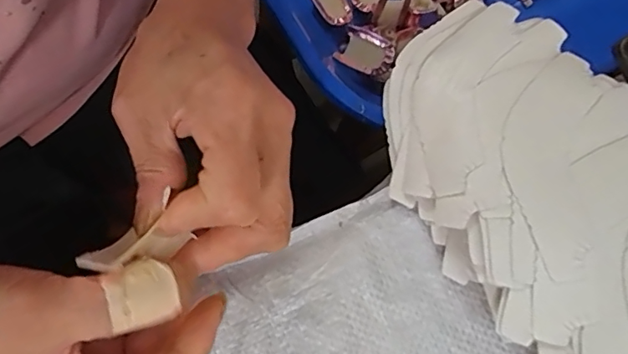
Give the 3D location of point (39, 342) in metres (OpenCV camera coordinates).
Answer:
(-0.095, 0.056, 0.173)

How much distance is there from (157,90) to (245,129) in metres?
0.044

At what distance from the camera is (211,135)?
0.168 metres

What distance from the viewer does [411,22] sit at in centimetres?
55.7

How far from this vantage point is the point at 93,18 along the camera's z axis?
10.58 inches

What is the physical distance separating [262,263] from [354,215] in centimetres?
5.5

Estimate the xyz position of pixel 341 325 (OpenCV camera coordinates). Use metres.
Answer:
(0.012, 0.071, 0.262)

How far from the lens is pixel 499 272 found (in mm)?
249

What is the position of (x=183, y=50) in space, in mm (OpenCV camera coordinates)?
(-50, -48, 185)

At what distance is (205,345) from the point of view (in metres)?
0.202

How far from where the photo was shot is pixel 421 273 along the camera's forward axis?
27.3 cm

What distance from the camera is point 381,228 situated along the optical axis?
0.901ft

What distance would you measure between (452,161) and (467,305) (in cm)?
7.2

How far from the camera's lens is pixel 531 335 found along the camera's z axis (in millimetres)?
248

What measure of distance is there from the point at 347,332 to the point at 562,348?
0.094 m

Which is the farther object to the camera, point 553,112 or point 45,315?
point 553,112

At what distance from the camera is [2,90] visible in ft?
0.822

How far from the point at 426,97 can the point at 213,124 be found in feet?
0.495

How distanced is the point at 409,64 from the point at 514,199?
0.299ft
